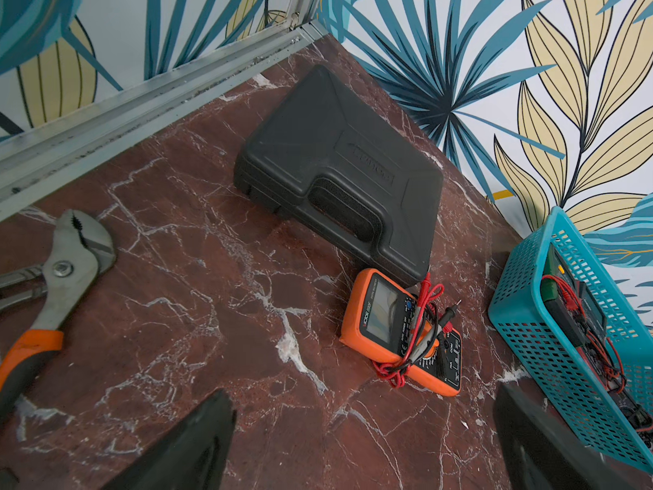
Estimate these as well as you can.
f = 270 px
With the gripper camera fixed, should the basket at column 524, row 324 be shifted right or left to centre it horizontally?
left

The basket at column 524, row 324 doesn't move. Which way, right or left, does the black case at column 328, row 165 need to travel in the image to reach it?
right

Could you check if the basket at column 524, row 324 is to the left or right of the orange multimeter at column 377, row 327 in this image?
right

